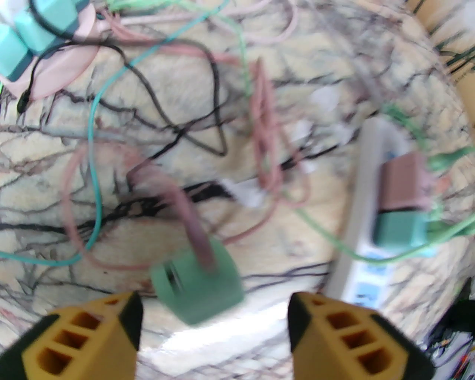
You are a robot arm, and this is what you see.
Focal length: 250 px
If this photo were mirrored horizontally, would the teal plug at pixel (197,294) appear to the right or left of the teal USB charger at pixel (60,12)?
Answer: left
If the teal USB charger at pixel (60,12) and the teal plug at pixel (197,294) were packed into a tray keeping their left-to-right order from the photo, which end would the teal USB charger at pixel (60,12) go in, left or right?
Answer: left
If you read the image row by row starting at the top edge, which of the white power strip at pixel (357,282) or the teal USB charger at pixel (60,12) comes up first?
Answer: the teal USB charger
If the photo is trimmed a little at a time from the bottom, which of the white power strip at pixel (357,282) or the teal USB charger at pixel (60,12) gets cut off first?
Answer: the white power strip
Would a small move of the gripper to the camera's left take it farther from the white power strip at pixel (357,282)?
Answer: yes
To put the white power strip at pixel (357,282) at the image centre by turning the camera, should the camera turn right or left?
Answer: right
